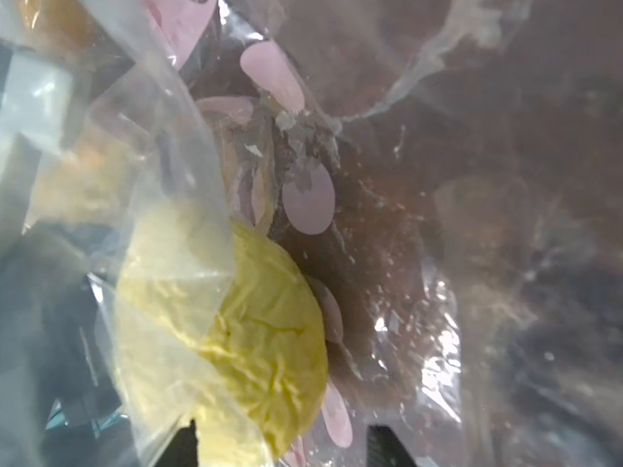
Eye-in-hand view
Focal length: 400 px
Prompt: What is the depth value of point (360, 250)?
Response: 131 mm.

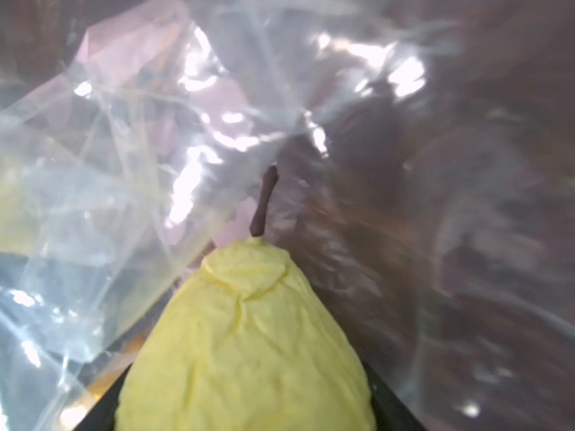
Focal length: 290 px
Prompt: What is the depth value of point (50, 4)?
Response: 144 mm.

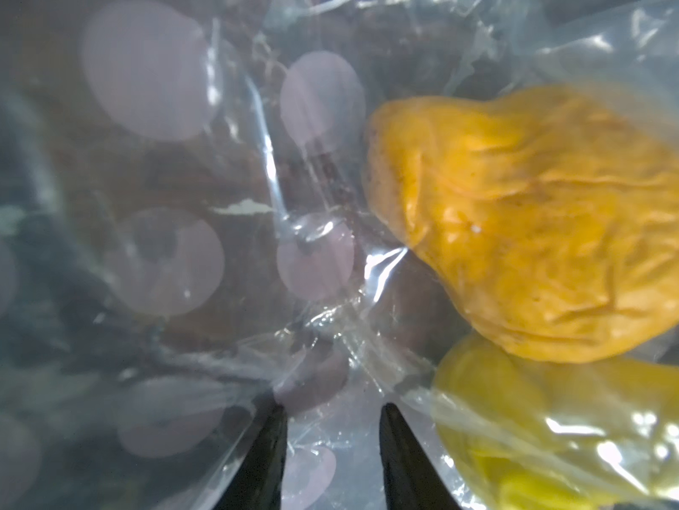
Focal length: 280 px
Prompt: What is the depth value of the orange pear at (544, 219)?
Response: 64 mm.

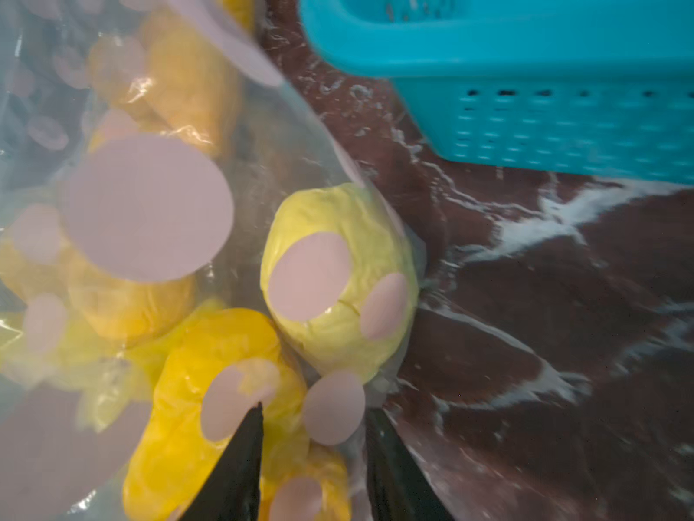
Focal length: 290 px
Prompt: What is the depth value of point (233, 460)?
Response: 69 mm.

